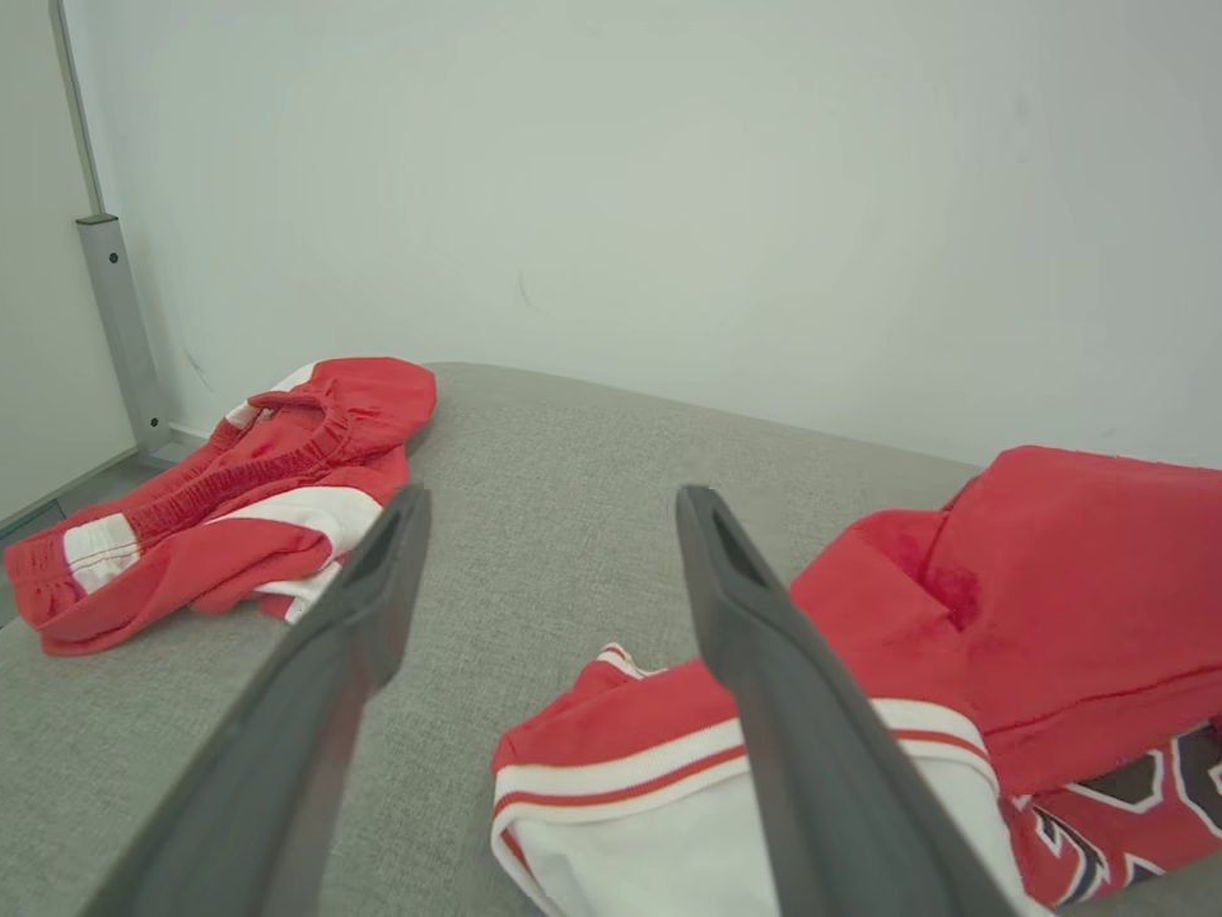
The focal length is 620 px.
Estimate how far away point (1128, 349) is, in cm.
50.1
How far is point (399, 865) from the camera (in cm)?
17.6
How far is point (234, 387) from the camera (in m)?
0.79
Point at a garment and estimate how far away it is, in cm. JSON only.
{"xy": [237, 530], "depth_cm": 23.9}
